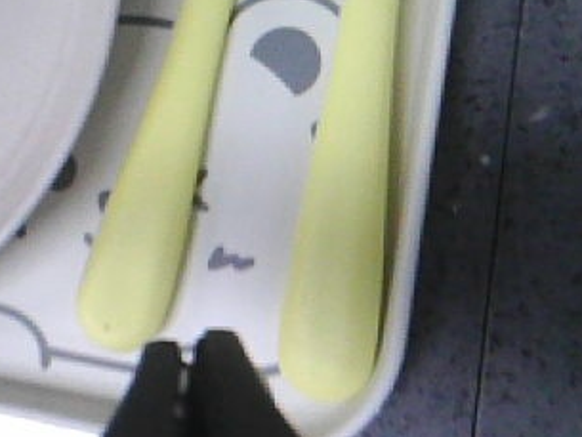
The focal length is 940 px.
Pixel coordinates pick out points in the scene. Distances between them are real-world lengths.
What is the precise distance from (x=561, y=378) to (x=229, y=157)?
88 millimetres

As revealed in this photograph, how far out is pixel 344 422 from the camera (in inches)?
8.25

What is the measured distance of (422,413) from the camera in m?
0.221

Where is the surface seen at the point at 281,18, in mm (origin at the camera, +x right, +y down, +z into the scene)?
(-2, -48, 221)

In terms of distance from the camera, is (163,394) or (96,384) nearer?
(163,394)

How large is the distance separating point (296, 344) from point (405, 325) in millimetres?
25

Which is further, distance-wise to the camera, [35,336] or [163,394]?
[35,336]

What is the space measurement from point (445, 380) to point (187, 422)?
0.445 feet

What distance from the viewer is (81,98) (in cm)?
20.5

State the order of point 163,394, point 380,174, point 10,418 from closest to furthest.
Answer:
point 163,394
point 380,174
point 10,418

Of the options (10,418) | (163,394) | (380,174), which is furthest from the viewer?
(10,418)

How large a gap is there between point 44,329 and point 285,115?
7.9 cm

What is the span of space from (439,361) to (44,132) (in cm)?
10.5

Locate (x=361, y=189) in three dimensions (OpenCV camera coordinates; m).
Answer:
(0.016, -0.006, 0.213)

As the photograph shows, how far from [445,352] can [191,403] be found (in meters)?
0.132

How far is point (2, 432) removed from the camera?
234 millimetres

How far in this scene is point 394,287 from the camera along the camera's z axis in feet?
0.693

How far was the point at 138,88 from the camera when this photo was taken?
226 mm

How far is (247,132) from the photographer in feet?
0.730

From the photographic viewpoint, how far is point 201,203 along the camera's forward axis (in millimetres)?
224

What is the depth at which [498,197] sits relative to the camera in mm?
219

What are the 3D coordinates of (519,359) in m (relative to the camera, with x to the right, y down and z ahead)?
(0.050, 0.031, 0.219)
